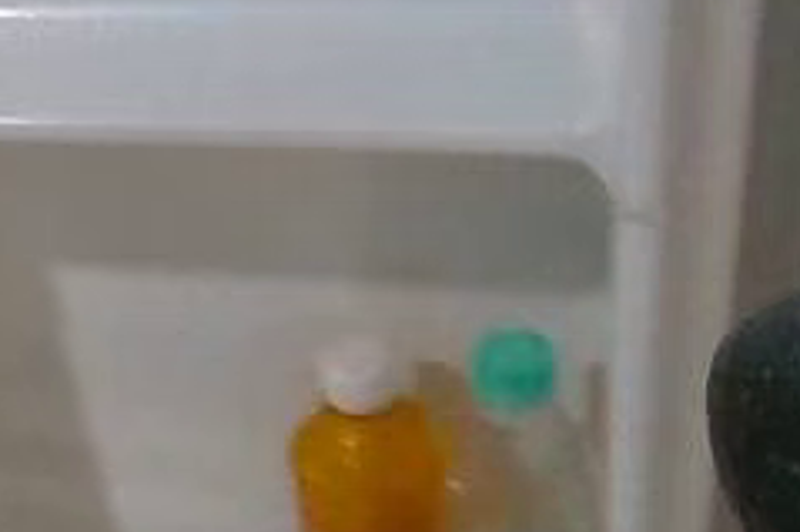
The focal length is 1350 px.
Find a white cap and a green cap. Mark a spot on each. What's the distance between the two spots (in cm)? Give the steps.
White cap: at (359, 373), depth ≈ 51.5 cm
Green cap: at (517, 359), depth ≈ 47.9 cm
Offset in the image plane ≈ 5.3 cm
Depth offset = 51.5 − 47.9 = 3.6 cm
Distance = √(offset in the image plane² + depth offset²) = √(5.3² + 3.6²) = 6.4 cm
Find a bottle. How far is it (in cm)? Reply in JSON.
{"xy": [369, 456], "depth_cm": 52.3}
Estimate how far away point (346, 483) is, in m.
0.53
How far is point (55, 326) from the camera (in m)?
0.59
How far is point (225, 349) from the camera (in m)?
0.57
